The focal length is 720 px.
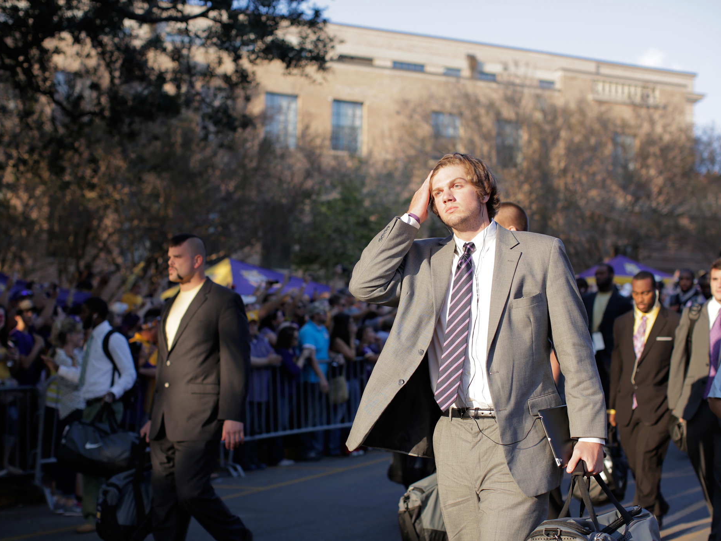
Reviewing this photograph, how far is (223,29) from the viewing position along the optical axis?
1061cm

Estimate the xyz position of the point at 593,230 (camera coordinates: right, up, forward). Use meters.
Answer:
(8.96, 1.54, 27.79)

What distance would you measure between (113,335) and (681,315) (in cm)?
504

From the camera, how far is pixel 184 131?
2069 cm

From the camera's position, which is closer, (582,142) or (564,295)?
(564,295)

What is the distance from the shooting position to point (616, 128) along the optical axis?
28.3 m

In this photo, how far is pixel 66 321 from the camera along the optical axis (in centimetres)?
776

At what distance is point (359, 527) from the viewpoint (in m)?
6.25

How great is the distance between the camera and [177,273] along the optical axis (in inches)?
202

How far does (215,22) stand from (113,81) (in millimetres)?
2250

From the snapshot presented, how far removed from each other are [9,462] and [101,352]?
222cm

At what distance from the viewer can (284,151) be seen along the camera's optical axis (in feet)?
89.1

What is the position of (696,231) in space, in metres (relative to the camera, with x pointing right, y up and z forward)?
(13.42, 1.56, 28.72)

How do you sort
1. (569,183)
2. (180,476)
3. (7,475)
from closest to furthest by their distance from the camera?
(180,476), (7,475), (569,183)

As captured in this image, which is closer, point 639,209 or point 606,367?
point 606,367

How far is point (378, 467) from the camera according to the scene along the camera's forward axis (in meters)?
9.39

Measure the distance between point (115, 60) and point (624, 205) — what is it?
2173 centimetres

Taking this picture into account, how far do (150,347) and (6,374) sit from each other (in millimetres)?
1574

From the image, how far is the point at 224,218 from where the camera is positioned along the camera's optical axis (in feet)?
74.4

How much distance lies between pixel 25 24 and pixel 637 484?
31.3ft

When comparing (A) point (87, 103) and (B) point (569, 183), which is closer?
(A) point (87, 103)

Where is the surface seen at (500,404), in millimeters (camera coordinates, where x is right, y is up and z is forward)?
(549, -525, 2833)

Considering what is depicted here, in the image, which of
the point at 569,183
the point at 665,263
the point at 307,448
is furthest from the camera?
the point at 665,263
